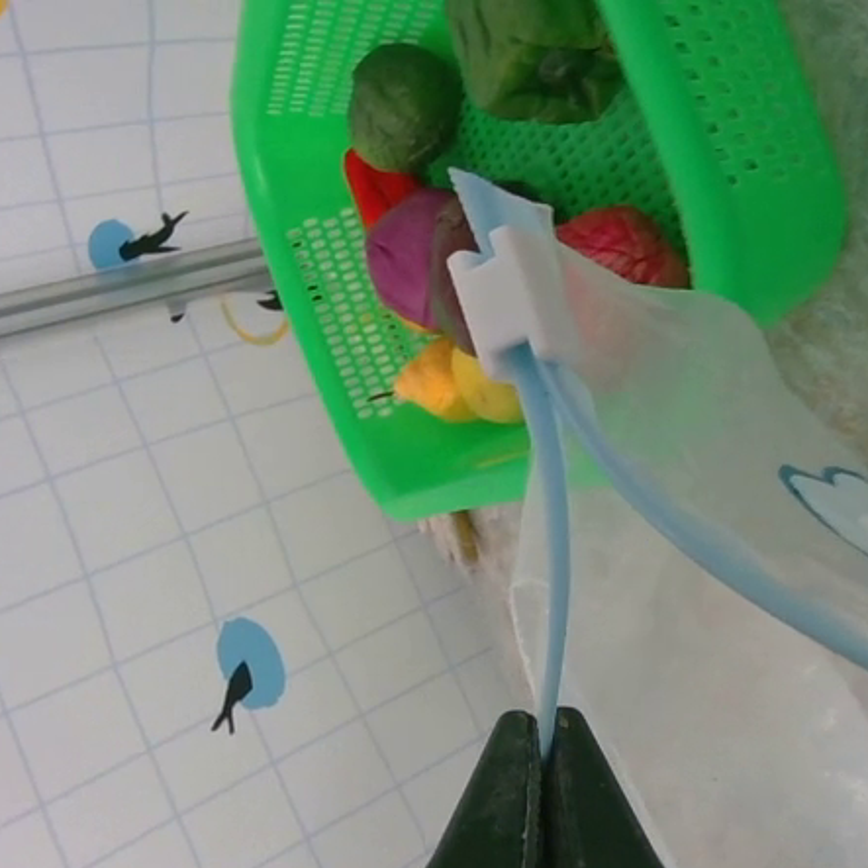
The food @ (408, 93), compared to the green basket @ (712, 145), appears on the left side in the image.
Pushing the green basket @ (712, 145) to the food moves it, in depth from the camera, farther
